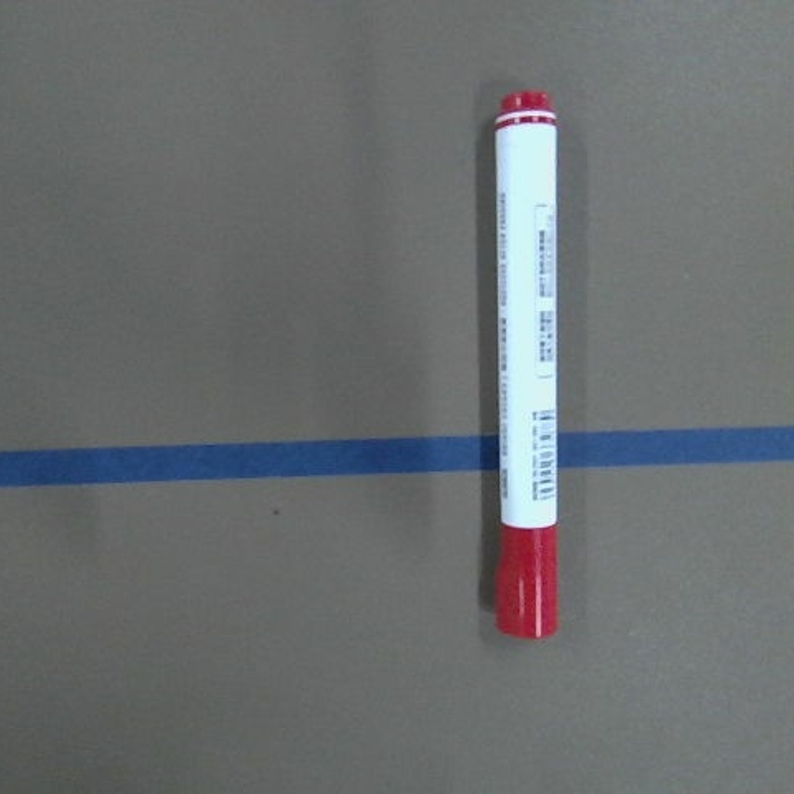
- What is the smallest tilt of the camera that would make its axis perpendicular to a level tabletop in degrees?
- 6°
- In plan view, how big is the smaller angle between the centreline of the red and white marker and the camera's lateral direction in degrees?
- 89°
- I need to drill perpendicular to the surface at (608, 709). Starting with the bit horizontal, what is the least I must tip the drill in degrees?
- 90°
